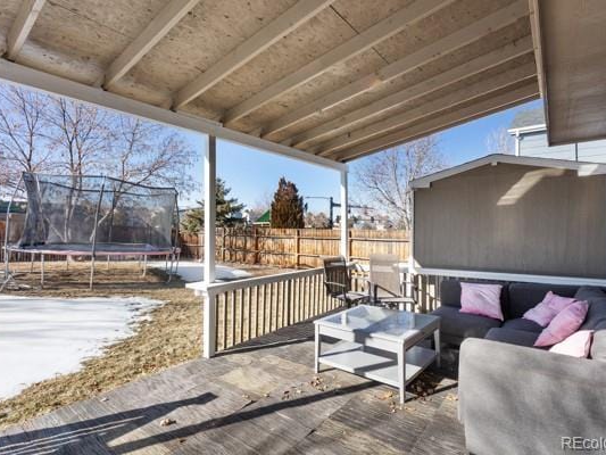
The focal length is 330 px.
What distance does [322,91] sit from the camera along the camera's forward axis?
3590mm

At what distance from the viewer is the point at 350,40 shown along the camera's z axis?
272 centimetres

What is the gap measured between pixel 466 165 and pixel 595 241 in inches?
69.9

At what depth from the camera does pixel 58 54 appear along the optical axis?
2537 mm

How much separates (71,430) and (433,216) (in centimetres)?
485

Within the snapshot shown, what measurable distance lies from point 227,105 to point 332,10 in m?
1.68

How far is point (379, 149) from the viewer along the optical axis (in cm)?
546

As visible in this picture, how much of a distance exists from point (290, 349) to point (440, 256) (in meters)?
2.73

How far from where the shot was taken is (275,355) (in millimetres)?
3650

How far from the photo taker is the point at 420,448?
211 cm

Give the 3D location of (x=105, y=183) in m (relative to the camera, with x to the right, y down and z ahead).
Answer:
(-4.58, -1.02, 7.83)

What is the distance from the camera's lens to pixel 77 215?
25.2 ft

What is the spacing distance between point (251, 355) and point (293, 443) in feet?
5.06

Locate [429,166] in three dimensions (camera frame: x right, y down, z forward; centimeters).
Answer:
(494, -238, 1288)

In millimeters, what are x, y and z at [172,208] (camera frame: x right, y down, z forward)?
(-3384, -487, 8713)

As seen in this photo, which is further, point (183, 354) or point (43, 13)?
point (183, 354)

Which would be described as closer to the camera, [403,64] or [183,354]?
[403,64]

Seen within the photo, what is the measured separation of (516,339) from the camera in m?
2.86

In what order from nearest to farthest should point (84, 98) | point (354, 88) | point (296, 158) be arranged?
point (84, 98) → point (354, 88) → point (296, 158)

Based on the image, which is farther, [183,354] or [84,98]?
[183,354]

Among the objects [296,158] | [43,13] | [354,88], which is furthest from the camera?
[296,158]

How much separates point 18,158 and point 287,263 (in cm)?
959

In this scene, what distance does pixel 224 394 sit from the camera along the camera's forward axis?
2813 mm
